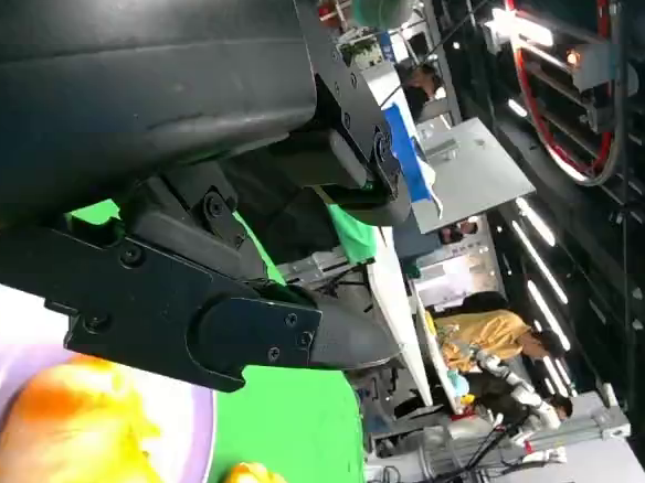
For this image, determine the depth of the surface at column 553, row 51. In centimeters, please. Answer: about 520.8 cm
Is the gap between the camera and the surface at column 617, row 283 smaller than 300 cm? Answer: nope
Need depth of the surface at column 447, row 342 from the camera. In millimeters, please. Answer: about 2820 mm
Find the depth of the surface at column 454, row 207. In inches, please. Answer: about 54.0 in
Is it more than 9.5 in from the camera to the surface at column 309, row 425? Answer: yep
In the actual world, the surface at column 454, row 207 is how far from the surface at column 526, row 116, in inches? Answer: about 227.6 in
